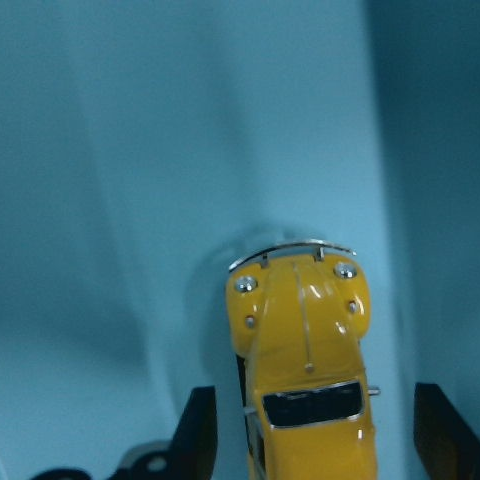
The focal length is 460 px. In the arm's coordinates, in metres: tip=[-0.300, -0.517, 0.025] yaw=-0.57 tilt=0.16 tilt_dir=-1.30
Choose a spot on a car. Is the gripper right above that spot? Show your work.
Car: pixel (298, 297)
Going straight down, the gripper lands at: (314, 410)
Gap right in the image ~ -0.006 m
Gap up in the image ~ 0.043 m
Image right, in the arm's axes = (cos(yaw), sin(yaw)) = (cos(-0.57), sin(-0.57)) = (0.842, -0.540)
Image up, in the arm's axes = (-sin(yaw), cos(yaw)) = (0.540, 0.842)
Move = gap right * image right + gap up * image up = -0.006 * (0.842, -0.540) + 0.043 * (0.540, 0.842) = (0.018, 0.039) m
Goal = tip + move = (-0.300, -0.517) + (0.018, 0.039) = (-0.282, -0.478) m
Length of the move = sqrt(0.018**2 + 0.039**2) = 0.043 m
Lined up (within 0.02 m)? 0.043 >= 0.02, so no
